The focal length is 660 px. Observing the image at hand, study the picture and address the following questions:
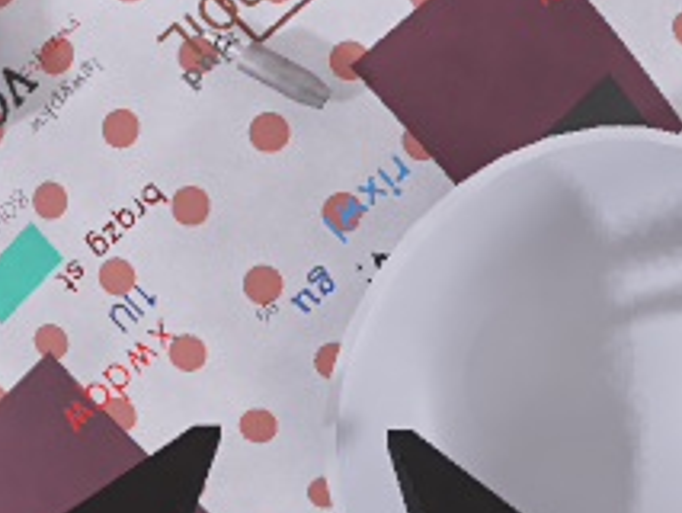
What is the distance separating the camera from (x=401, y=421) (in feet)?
0.623

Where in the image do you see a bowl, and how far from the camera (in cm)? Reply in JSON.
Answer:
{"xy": [587, 363], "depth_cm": 20.2}

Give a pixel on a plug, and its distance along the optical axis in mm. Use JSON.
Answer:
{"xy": [273, 72], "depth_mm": 180}

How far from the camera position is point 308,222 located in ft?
0.642

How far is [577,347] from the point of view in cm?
20.1

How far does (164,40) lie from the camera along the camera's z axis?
0.612 feet

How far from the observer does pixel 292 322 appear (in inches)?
7.85

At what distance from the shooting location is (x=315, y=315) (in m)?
0.199

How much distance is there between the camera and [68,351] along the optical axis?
0.198 metres

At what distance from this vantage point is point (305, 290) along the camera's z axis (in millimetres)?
198
